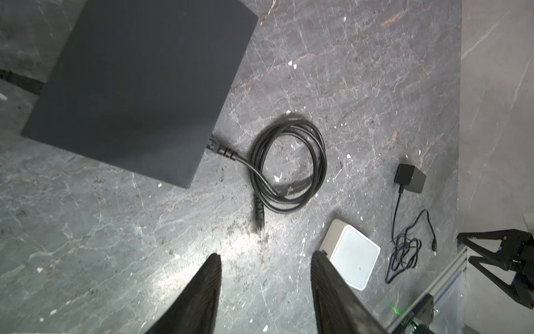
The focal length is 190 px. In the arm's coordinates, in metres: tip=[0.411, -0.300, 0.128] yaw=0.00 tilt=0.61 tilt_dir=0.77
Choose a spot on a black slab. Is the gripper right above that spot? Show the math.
Black slab: at (138, 86)
Spot straight below the gripper: (215, 205)
Gap right in the image ~ -0.060 m
Gap up in the image ~ 0.097 m
Image right, in the arm's axes = (cos(yaw), sin(yaw)) = (cos(0.00), sin(0.00)) = (1.000, 0.000)
Image up, in the arm's axes = (-sin(yaw), cos(yaw)) = (0.000, 1.000)
Move = gap right * image right + gap up * image up = -0.060 * (1.000, 0.000) + 0.097 * (0.000, 1.000) = (-0.060, 0.097) m
New position = tip + move = (0.411, -0.300) + (-0.060, 0.097) = (0.351, -0.203) m
Distance to move = sqrt((-0.060)**2 + 0.097**2) = 0.114 m
Lined up (within 0.02 m)? 0.114 >= 0.02, so no
